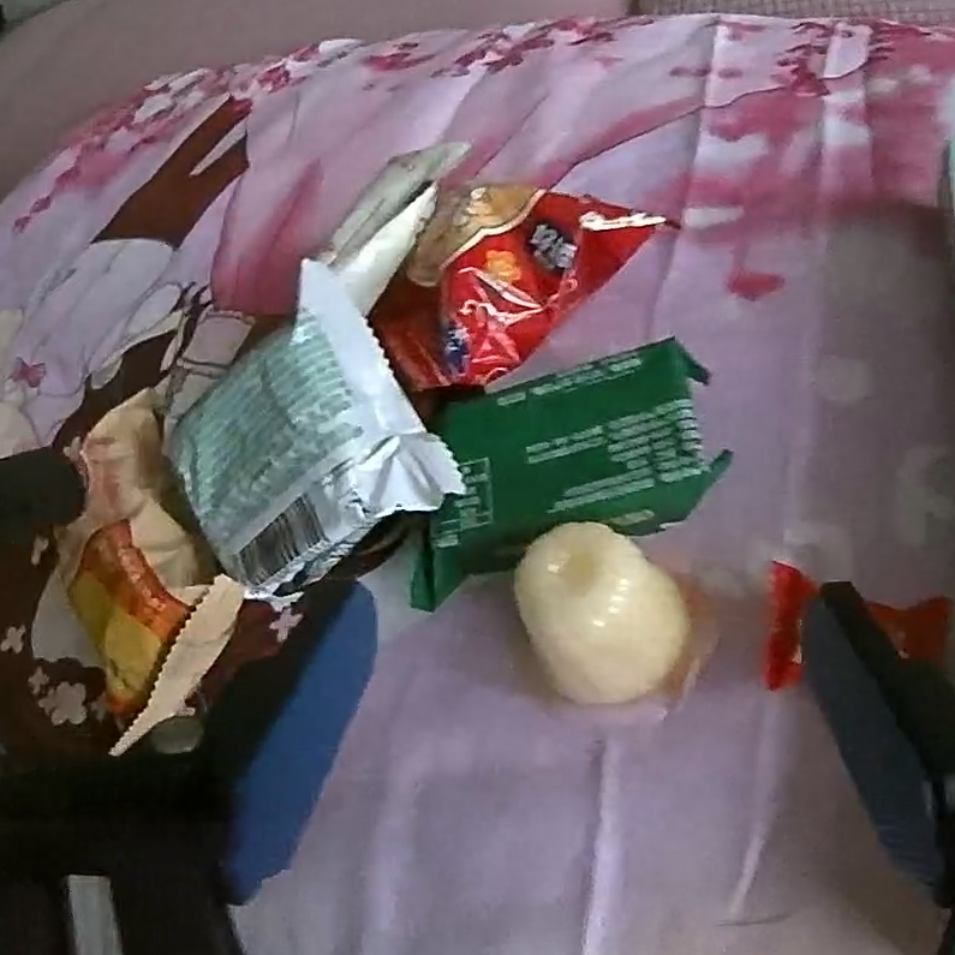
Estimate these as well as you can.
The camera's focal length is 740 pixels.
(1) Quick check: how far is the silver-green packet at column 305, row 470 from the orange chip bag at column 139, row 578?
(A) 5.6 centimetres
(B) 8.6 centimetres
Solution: (A)
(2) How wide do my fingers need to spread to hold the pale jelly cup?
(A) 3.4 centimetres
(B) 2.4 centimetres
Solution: (A)
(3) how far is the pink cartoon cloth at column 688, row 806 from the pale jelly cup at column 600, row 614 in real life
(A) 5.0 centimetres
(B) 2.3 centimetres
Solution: (A)
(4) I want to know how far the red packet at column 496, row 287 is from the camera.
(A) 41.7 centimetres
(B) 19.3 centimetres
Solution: (B)
